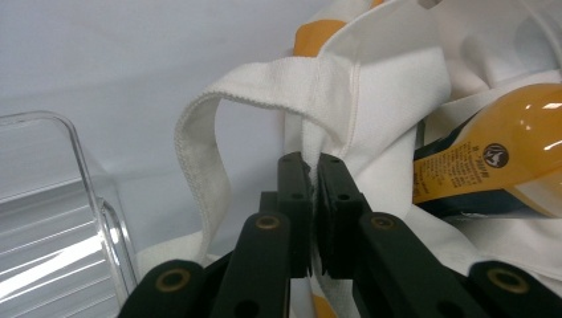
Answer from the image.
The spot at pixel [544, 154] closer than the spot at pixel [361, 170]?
Yes.
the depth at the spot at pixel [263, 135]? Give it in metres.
Looks like 0.219 metres.
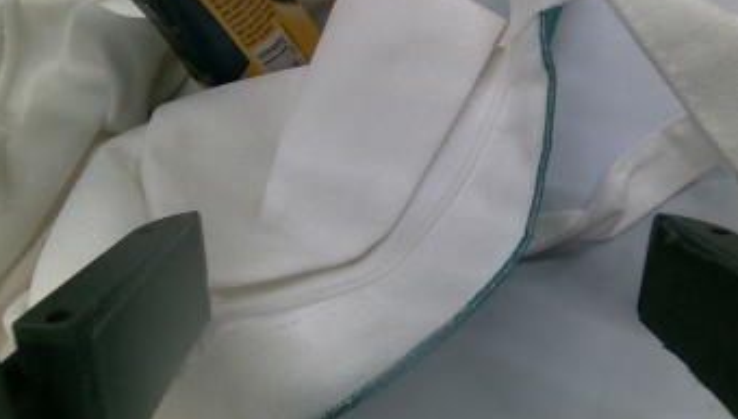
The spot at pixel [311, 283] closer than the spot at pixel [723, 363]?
No.
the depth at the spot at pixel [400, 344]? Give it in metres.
Looks like 0.112 metres.
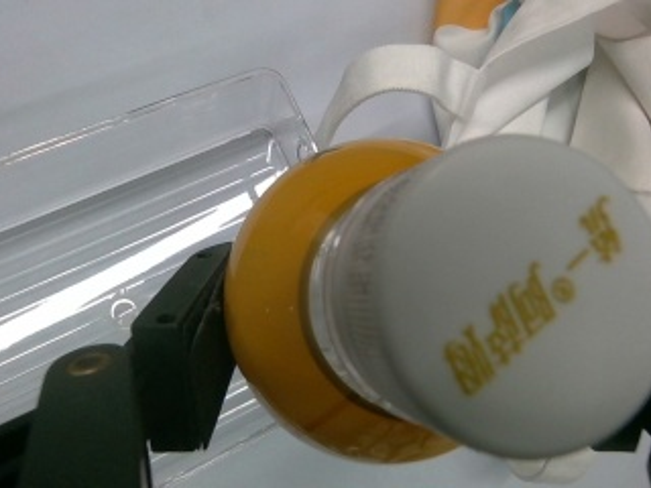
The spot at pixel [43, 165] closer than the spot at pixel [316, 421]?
No.
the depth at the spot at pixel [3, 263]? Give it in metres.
Looks like 0.258 metres.
